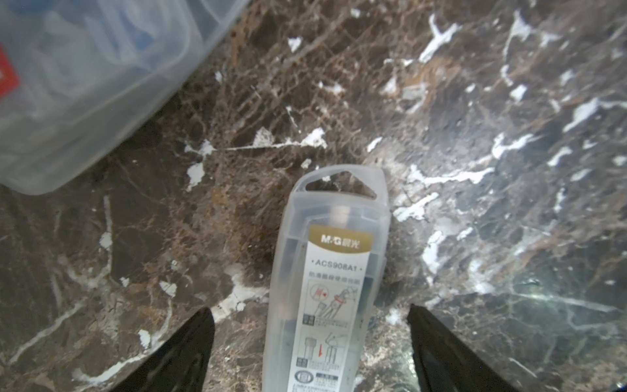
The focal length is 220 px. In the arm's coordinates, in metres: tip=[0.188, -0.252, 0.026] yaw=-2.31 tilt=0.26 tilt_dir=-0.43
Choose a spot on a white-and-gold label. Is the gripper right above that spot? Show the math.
White-and-gold label: at (330, 264)
Where the gripper would land: (311, 319)
Offset right in the picture ≈ 0.008 m
Offset up in the picture ≈ 0.027 m
Picture right, in the arm's axes = (cos(yaw), sin(yaw)) = (cos(-2.31), sin(-2.31)) = (-0.674, -0.739)
Picture up, in the arm's axes = (-sin(yaw), cos(yaw)) = (0.739, -0.674)
Move = offset right × picture right + offset up × picture up = 0.008 × (-0.674, -0.739) + 0.027 × (0.739, -0.674) = (0.015, -0.024) m
New position = tip + move = (0.188, -0.252) + (0.015, -0.024) = (0.203, -0.276) m
Length of the move = √(0.015² + (-0.024)²) = 0.028 m
Lined up (within 0.02 m)? 0.028 ≥ 0.02, so no
